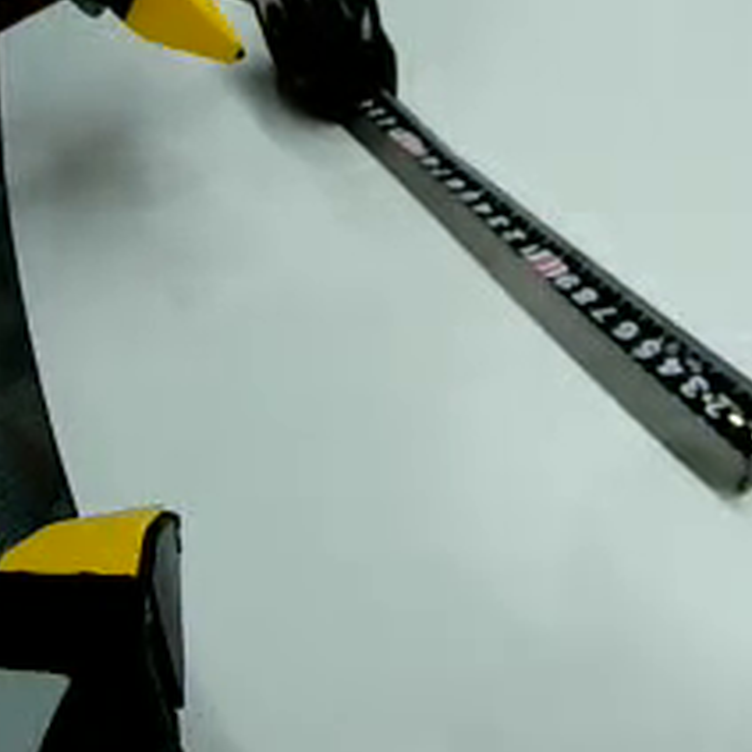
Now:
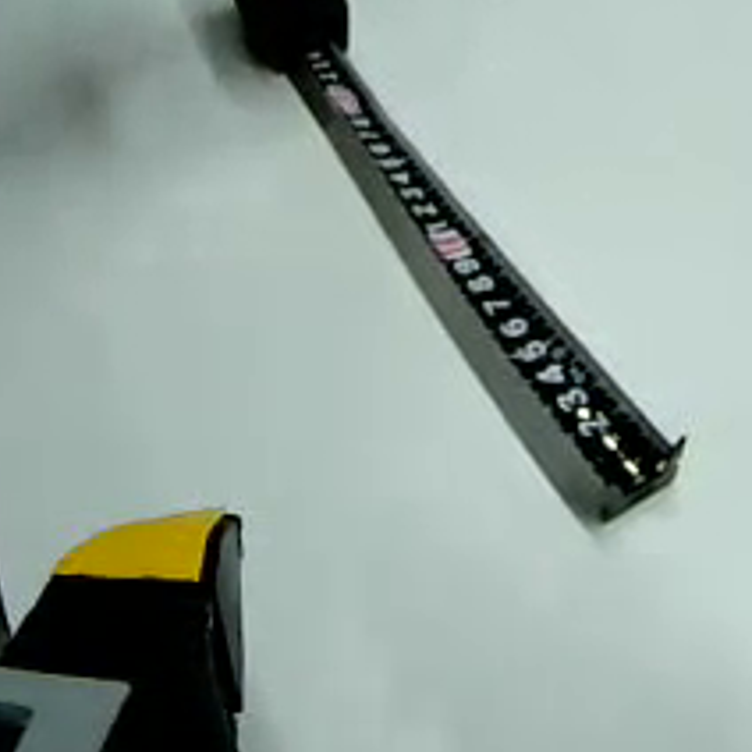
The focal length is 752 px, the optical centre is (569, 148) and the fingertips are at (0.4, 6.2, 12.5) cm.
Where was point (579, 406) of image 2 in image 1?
[702, 391]
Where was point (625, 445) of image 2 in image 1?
[751, 420]
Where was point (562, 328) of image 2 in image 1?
[670, 325]
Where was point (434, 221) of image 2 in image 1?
[526, 244]
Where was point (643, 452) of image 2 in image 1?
out of view
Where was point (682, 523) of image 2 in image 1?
out of view
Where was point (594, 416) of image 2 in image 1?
[717, 398]
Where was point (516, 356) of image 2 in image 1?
[635, 355]
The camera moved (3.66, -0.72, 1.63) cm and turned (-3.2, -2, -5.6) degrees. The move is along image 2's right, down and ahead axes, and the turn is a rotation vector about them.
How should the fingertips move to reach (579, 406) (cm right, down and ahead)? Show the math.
Same point in image 1: (702, 391)
Lens distortion: small
With the camera's turn undone = (702, 391) rotated by (3.2, 2, 5.6) degrees = (705, 360)
Disparity in x = 705 - 579 = 126 px
Pixels from centre = 705 - 569 = 136 px
Depth = (focal length * move right - pixels from centre * move ahead) / disparity = (752 * 3.66 - 136 * 1.63) / 126 = (2752.32 - 221.68) / 126 = 2530.64 / 126 = 20.1 cm
Right of the camera ≈ 0.3 cm
Down from the camera ≈ 7.2 cm
Offset = (right, down, depth) - fingertips = (0.3, 7.2, 20.1) - (0.4, 6.2, 12.5) = (-0.1, 1.0, 7.6) cm
Between the fingers? no
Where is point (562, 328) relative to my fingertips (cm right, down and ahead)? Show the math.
Same point in image 1: (670, 325)
Lens distortion: small
With the camera's turn undone = (670, 325) rotated by (3.2, 2, 5.6) degrees = (680, 292)
Disparity in x = 680 - 562 = 118 px
Pixels from centre = 680 - 569 = 111 px
Depth = (focal length * move right - pixels from centre * move ahead) / disparity = (752 * 3.66 - 111 * 1.63) / 118 = (2752.32 - 180.93) / 118 = 2571.39 / 118 = 21.8 cm
Right of the camera = (x - centre x) * depth / focal length = (562 - 569) * 21.8 / 752 = -0.2 cm
Down from the camera = (y - centre y) * depth / focal length = (328 - 148) * 21.8 / 752 = 5.2 cm
Offset = (right, down, depth) - fingertips = (-0.2, 5.2, 21.8) - (0.4, 6.2, 12.5) = (-0.6, -1.0, 9.3) cm
Between the fingers? no
